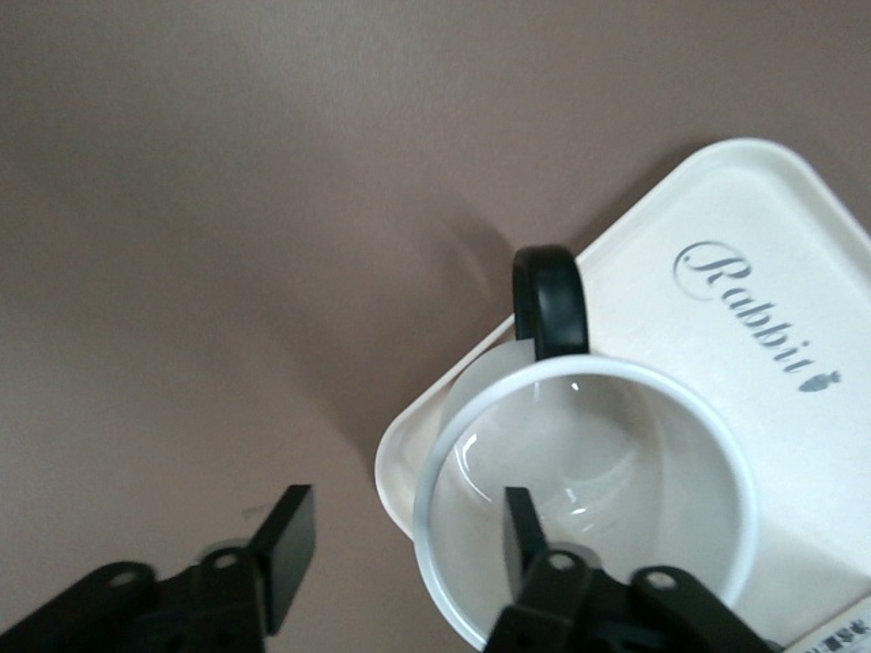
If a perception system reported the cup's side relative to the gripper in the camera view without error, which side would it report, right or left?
Right.
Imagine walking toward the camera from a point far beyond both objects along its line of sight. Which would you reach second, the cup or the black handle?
The black handle.
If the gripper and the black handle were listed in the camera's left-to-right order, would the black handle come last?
Yes.
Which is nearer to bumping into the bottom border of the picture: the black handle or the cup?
The cup.
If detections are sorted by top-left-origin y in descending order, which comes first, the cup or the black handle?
The cup.
